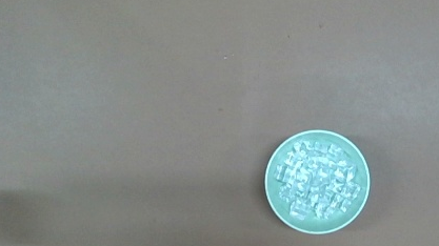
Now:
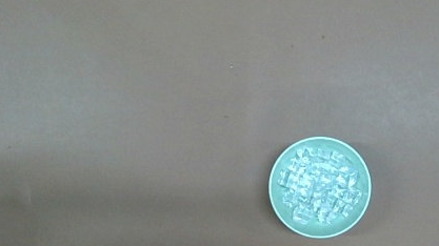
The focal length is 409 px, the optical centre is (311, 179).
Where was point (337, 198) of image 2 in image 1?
[335, 192]
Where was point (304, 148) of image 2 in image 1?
[301, 142]
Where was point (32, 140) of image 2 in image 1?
[21, 134]
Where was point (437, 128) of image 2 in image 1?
[438, 121]
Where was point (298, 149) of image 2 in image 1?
[295, 143]
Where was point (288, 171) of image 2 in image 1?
[285, 166]
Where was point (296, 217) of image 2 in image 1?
[293, 212]
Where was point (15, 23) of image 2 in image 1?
[1, 13]
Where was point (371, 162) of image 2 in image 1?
[369, 155]
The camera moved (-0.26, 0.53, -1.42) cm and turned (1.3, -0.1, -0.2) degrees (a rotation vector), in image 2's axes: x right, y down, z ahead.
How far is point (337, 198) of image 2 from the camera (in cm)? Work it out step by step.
Match in image 1: (335, 192)
Lens distortion: small
Corrected for the turn = (335, 192) rotated by (-1.3, 0.1, 0.2) degrees = (336, 201)
Disparity in y = 201 - 198 = 3 px, too small to triangulate
Estimated depth ≈ 56.5 cm
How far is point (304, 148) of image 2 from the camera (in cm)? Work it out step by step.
Match in image 1: (301, 142)
Lens distortion: small
Corrected for the turn = (301, 142) rotated by (-1.3, 0.1, 0.2) degrees = (302, 151)
Disparity in y = 151 - 148 = 3 px, too small to triangulate
Estimated depth ≈ 55.7 cm
